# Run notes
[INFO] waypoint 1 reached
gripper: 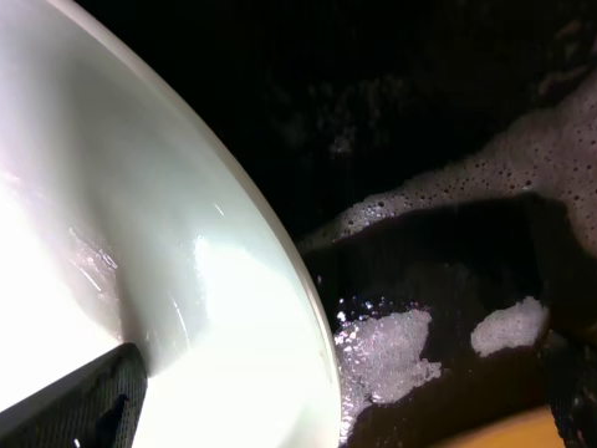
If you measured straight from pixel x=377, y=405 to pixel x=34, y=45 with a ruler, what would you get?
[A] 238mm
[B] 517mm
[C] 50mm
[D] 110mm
[D] 110mm
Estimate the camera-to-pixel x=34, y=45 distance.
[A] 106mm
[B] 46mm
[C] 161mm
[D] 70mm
[D] 70mm
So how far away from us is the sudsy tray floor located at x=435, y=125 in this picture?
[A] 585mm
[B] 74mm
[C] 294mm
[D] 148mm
[B] 74mm
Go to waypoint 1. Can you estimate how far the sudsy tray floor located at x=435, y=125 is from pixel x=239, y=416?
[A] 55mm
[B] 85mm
[B] 85mm
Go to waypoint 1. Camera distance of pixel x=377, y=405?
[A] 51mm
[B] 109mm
[B] 109mm
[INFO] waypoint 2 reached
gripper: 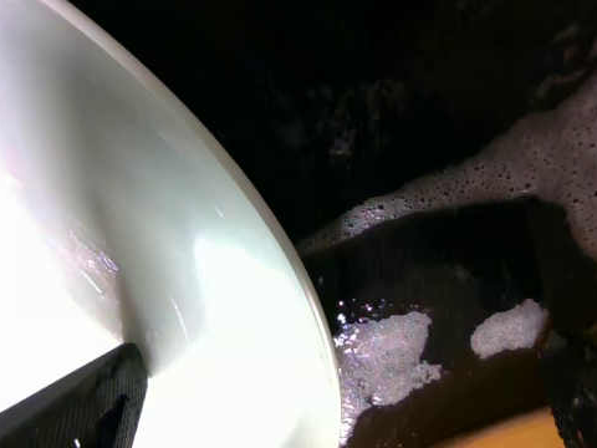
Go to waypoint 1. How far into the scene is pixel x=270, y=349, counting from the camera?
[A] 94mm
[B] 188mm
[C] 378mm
[A] 94mm
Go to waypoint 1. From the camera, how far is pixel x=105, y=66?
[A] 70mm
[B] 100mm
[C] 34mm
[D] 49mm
[A] 70mm
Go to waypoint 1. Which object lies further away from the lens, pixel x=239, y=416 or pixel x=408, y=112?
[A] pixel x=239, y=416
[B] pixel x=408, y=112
[A] pixel x=239, y=416
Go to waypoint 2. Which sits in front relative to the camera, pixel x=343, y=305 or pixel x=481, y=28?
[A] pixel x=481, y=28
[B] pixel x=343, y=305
[A] pixel x=481, y=28
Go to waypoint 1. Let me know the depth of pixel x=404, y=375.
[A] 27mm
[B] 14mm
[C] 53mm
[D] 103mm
[D] 103mm
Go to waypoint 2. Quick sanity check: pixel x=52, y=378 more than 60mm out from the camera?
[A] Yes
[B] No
[A] Yes
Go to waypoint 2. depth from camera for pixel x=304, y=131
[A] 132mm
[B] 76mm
[B] 76mm
